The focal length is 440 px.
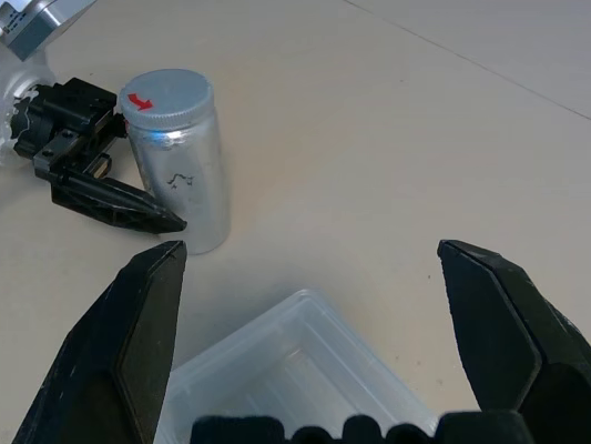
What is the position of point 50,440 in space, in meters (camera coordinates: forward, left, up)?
(0.063, 0.037, -0.033)

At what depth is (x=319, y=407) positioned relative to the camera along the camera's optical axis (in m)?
0.23

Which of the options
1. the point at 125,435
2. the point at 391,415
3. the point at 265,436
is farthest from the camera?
the point at 391,415

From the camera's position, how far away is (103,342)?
0.263ft

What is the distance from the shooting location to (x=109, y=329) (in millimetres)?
83

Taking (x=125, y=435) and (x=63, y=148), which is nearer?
(x=125, y=435)

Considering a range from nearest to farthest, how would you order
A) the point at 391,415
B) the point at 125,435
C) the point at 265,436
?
the point at 265,436 → the point at 125,435 → the point at 391,415

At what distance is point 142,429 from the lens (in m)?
0.09

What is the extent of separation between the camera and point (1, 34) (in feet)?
0.81

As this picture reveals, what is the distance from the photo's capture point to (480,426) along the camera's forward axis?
6.1 centimetres

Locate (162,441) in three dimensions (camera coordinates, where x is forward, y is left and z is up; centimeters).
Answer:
(21.5, 6.7, -11.1)

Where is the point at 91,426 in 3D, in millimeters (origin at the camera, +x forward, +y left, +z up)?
(73, 35, -35)

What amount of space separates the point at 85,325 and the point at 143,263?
0.02m

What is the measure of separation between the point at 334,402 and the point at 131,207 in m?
0.16

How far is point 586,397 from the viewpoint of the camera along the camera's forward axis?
0.239ft

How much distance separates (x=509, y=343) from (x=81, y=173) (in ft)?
0.84

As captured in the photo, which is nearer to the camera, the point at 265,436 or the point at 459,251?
the point at 265,436

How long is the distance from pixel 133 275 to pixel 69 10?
21.8 centimetres

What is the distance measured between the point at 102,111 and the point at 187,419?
0.667ft

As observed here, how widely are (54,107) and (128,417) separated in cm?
26.0

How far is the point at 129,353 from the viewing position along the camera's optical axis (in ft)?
0.27

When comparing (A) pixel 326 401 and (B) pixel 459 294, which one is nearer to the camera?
(B) pixel 459 294

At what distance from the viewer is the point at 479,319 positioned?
0.10 meters
